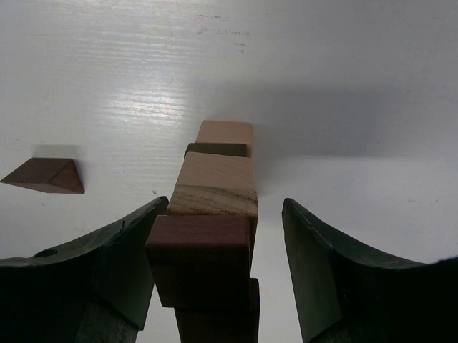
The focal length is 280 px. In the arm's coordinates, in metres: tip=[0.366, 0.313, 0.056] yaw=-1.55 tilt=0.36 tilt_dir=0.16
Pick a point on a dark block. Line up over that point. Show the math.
Dark block: at (197, 253)
Where the gripper would land: (224, 205)
Error right in the image ≈ 0.000 m
Error up in the image ≈ 0.031 m, after correcting for the viewing angle (in raw pixels, the point is below the landing spot)
Image right, in the arm's axes = (cos(yaw), sin(yaw)) = (cos(-1.55), sin(-1.55)) = (0.021, -1.000)
Image up, in the arm's axes = (-sin(yaw), cos(yaw)) = (1.000, 0.021)
Move = error right × image right + error up × image up = 0.000 × (0.021, -1.000) + 0.031 × (1.000, 0.021) = (0.031, 0.001) m
New position = tip + move = (0.366, 0.313) + (0.031, 0.001) = (0.397, 0.314) m
Length of the move = √(0.031² + 0.001²) = 0.031 m
Lined up before the move (within 0.02 m)? 0.031 ≥ 0.02, so no
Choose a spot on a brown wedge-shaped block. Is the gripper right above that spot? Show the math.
Brown wedge-shaped block: at (48, 175)
Where the gripper would land: (224, 205)
Error right in the image ≈ -0.110 m
Error up in the image ≈ 0.004 m
Image right, in the arm's axes = (cos(yaw), sin(yaw)) = (cos(-1.55), sin(-1.55)) = (0.021, -1.000)
Image up, in the arm's axes = (-sin(yaw), cos(yaw)) = (1.000, 0.021)
Move = error right × image right + error up × image up = -0.110 × (0.021, -1.000) + 0.004 × (1.000, 0.021) = (0.002, 0.110) m
New position = tip + move = (0.366, 0.313) + (0.002, 0.110) = (0.368, 0.423) m
Length of the move = √(0.002² + 0.110²) = 0.110 m
Lined up (within 0.02 m)? 0.110 ≥ 0.02, so no
